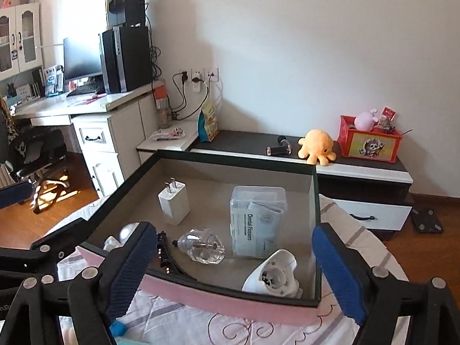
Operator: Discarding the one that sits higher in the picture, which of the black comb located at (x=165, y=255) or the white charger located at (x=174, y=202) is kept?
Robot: the black comb
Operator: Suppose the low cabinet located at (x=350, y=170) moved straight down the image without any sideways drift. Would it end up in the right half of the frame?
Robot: yes
